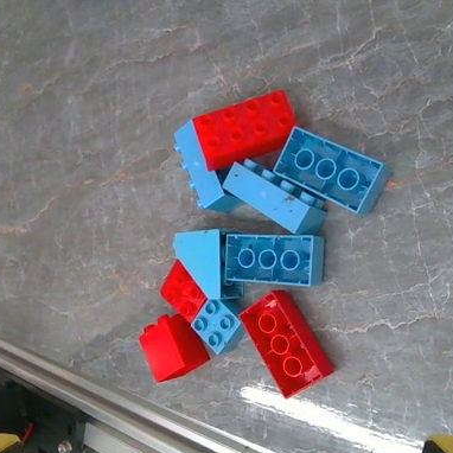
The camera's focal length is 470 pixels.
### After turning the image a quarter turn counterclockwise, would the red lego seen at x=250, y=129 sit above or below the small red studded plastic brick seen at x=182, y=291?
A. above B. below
A

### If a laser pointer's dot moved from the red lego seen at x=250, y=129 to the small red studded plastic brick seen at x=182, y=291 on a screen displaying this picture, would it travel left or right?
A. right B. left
B

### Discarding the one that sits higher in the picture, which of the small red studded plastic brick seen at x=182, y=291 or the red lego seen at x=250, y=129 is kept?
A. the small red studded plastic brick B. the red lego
A

